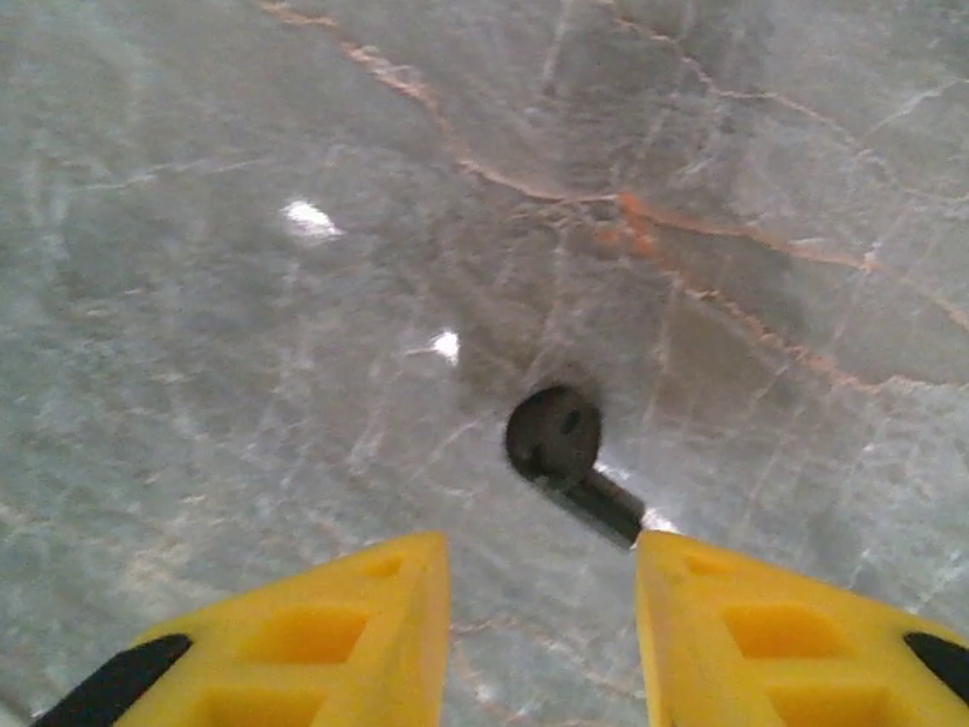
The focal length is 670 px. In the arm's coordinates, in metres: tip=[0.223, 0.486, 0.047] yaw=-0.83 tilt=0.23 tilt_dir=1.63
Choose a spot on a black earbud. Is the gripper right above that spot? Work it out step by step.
Black earbud: pixel (559, 441)
Where the gripper would land: (561, 495)
Error right in the picture: about 0.000 m
Error up in the picture: about 0.008 m
Picture right, in the arm's axes = (cos(yaw), sin(yaw)) = (cos(-0.83), sin(-0.83)) = (0.675, -0.738)
Picture up, in the arm's axes = (-sin(yaw), cos(yaw)) = (0.738, 0.675)
Move = error right * picture right + error up * picture up = 0.000 * (0.675, -0.738) + 0.008 * (0.738, 0.675) = (0.006, 0.005) m
New position = tip + move = (0.223, 0.486) + (0.006, 0.005) = (0.229, 0.491) m
Distance to move = sqrt(0.006^2 + 0.005^2) = 0.008 m
Lined up (within 0.02 m)? 0.008 < 0.02, so yes
